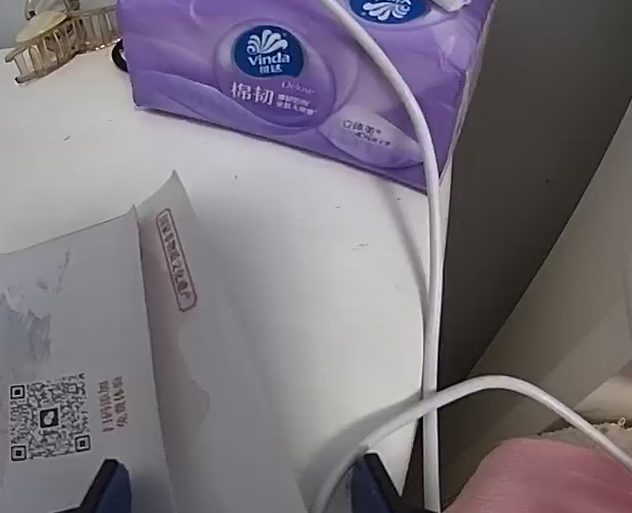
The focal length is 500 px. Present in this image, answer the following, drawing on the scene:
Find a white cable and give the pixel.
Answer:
[435, 271]

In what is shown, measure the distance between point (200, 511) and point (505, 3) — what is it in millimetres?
278

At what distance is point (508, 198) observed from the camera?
341mm

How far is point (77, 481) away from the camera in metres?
0.121

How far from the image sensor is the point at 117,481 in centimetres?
10.6

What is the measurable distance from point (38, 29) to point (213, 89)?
0.472 ft

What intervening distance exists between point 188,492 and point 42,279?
0.095 metres

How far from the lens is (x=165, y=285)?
0.168 m

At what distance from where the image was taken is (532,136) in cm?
29.8

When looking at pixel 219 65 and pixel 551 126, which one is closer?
pixel 219 65

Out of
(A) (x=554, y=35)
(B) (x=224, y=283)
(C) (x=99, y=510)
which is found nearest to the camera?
(C) (x=99, y=510)

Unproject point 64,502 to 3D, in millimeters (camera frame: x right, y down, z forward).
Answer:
(-71, 69, 116)

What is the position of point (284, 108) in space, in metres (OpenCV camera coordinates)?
(-0.011, -0.062, 0.200)

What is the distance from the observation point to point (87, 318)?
0.153 meters

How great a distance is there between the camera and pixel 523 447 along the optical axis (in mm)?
172

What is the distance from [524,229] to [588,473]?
23.0 centimetres

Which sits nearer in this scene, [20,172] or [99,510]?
[99,510]

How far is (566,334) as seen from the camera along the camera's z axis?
0.253m
